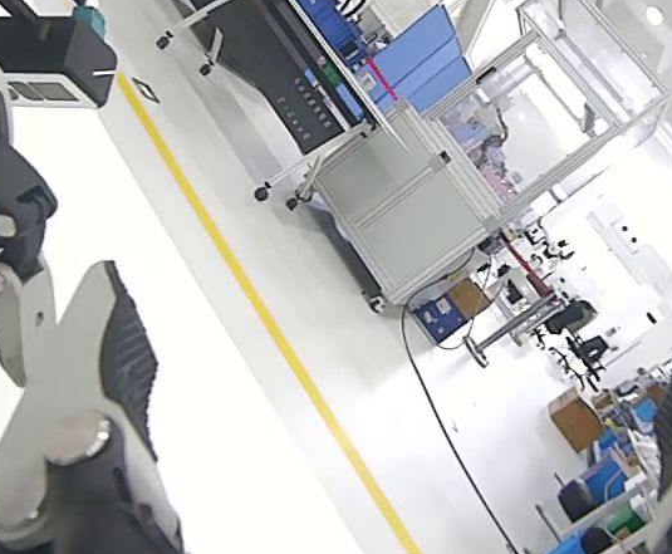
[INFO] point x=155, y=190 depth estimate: 2.20 metres.
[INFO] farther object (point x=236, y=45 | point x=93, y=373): Point x=236, y=45.
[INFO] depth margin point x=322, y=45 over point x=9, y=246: 2.72 metres.
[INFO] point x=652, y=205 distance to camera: 5.43 metres.
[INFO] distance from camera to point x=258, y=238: 2.69 metres.
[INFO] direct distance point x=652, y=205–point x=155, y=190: 4.90 metres.
